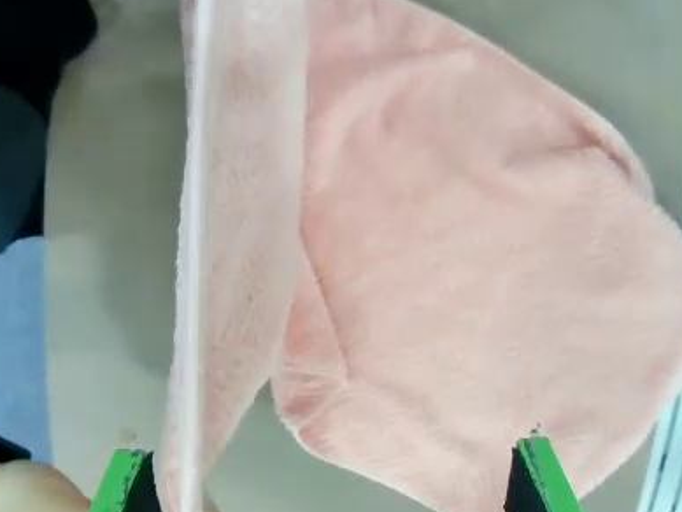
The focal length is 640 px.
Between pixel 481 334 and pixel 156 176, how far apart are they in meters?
0.321

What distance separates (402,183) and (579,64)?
178 mm

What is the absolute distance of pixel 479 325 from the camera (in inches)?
20.20

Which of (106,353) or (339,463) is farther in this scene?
(106,353)

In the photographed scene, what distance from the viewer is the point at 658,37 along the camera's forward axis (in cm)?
45.9

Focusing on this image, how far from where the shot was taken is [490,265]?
1.661ft

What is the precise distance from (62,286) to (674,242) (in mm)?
566

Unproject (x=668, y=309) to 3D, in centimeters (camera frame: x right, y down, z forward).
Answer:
(26.4, 4.1, 46.4)

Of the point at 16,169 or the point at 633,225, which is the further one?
the point at 16,169

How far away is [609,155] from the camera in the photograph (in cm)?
47.3

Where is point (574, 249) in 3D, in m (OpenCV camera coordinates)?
(0.188, -0.006, 0.489)

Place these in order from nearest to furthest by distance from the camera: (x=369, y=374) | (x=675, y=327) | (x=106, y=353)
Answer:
1. (x=675, y=327)
2. (x=369, y=374)
3. (x=106, y=353)

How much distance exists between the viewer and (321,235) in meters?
0.534

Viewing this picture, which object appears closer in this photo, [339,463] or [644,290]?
[644,290]

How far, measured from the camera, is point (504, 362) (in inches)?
20.14

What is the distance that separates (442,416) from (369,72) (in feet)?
0.969

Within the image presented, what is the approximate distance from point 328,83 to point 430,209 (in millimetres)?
135

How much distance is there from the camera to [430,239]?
0.515 meters

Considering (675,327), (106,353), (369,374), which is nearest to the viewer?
(675,327)

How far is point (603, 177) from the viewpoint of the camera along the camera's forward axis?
46.5 centimetres

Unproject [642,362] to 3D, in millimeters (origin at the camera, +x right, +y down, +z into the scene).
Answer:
(249, 85, 478)

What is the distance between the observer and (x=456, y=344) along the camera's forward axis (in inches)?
20.43

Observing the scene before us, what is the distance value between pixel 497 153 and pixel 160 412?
394 millimetres
